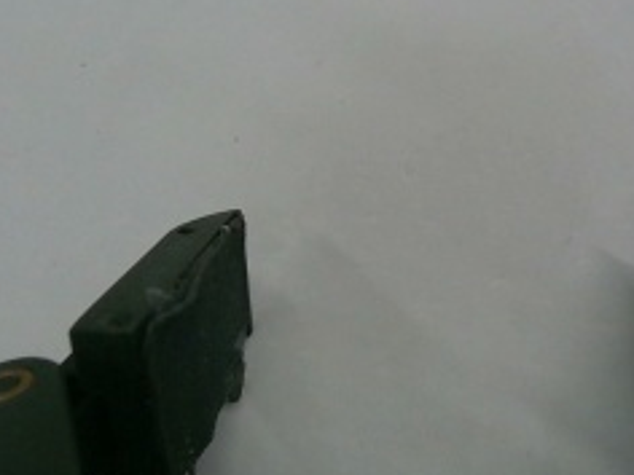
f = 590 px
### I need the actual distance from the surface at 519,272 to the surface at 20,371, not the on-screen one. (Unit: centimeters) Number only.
8.0

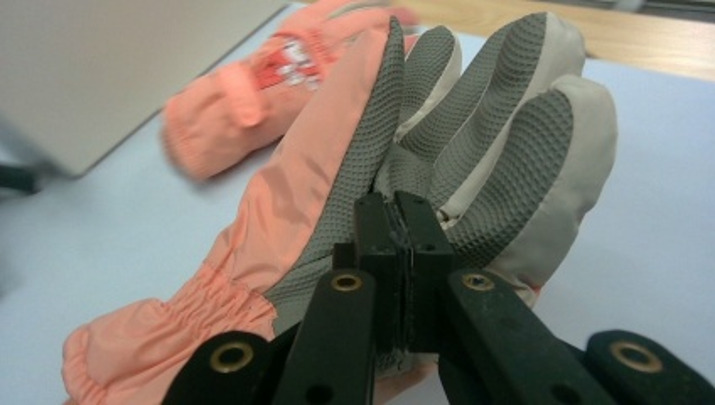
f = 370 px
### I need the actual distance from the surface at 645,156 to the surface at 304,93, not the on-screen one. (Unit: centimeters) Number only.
21.4

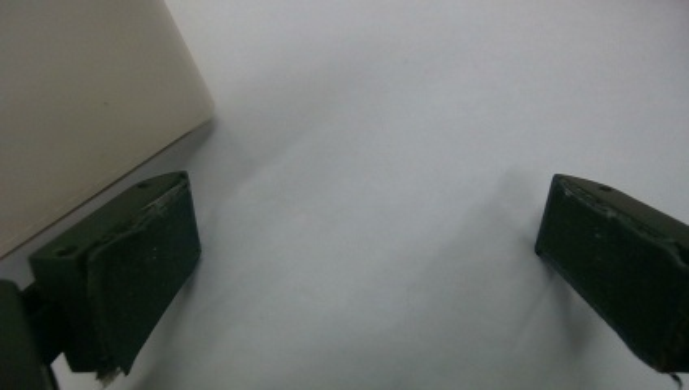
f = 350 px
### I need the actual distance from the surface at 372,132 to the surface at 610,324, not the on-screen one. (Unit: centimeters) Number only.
7.5

